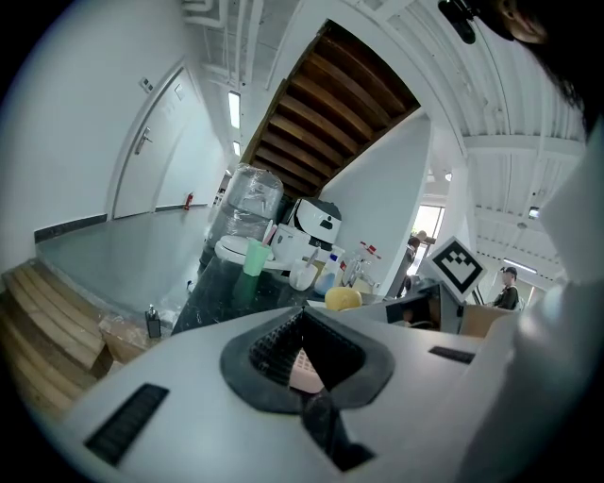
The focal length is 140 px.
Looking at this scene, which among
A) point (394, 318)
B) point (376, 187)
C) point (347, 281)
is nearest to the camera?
point (394, 318)

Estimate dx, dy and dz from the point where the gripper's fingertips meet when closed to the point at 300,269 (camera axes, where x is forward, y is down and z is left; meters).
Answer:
(0.293, 0.032, 0.013)

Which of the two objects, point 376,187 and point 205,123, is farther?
point 205,123

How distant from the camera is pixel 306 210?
4.944 feet

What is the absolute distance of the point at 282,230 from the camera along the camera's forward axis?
1.21 metres

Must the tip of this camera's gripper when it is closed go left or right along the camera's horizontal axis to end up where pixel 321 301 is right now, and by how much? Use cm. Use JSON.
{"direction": "right", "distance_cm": 5.0}

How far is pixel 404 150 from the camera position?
1.19 m

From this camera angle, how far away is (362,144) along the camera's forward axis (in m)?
1.62

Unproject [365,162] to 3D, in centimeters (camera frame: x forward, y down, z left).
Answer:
(167.2, -103.1, -84.3)

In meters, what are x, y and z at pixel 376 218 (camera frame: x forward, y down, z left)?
(1.325, -0.216, -0.737)

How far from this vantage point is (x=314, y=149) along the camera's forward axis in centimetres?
177.3

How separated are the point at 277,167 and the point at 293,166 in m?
0.28

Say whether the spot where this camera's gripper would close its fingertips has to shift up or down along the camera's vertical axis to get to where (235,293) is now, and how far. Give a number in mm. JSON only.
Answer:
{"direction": "down", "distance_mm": 62}

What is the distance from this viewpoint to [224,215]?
1177 millimetres

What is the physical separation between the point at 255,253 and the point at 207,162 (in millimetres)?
3957

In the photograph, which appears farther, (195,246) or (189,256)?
(195,246)

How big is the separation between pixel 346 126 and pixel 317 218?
4.001ft

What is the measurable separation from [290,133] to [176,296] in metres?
2.01

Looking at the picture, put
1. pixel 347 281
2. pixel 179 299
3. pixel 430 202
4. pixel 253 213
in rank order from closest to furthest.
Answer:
pixel 347 281 → pixel 179 299 → pixel 253 213 → pixel 430 202

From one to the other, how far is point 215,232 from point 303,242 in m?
0.80

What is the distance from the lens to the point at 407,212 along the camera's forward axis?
41.67 inches

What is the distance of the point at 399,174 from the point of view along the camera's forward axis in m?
1.20

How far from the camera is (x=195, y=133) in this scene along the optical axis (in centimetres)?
185.0

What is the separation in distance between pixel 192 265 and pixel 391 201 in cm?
199.4

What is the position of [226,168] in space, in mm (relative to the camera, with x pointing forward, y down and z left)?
(4347, -2516, 2681)

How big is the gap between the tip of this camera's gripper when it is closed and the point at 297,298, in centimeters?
28.7
